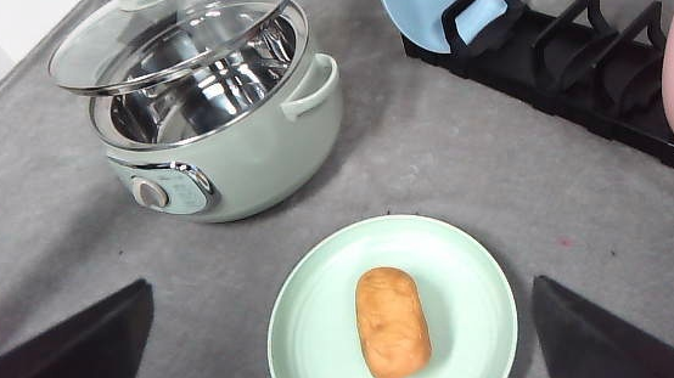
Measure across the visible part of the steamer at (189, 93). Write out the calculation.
Actual size ≈ 23.0 cm
Edge pixels: (106, 150), (305, 17)
Size in the image = √((305 - 106)² + (150 - 17)²) = 239 px
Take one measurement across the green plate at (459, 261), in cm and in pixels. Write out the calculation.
Actual size ≈ 19.8 cm
Edge pixels: (268, 336), (517, 336)
Size in the image = 517 - 268 = 249 px
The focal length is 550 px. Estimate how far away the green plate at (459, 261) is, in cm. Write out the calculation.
Distance = focal length · actual size / size in the image = 550 · 19.8 / 249 = 43.7 cm
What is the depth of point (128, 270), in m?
0.585
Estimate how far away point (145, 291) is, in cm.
11.9
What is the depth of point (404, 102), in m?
0.630
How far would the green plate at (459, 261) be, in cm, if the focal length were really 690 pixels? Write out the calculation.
Distance = focal length · actual size / size in the image = 690 · 19.8 / 249 = 54.9 cm
